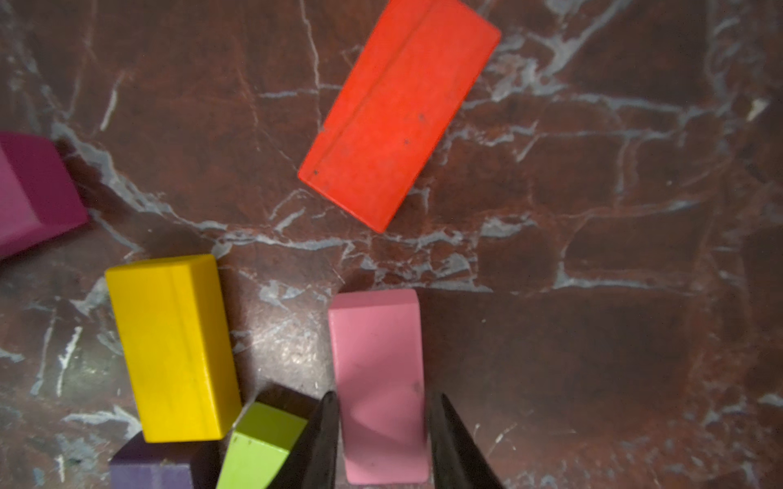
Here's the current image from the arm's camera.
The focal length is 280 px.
<question>What would the yellow bar at column 167, row 298 measure tip to tip?</question>
<answer>6.1 cm.</answer>
<question>How far are the pink bar at column 373, row 320 and the red block at column 430, row 45 from each other?</question>
<answer>7.5 cm.</answer>
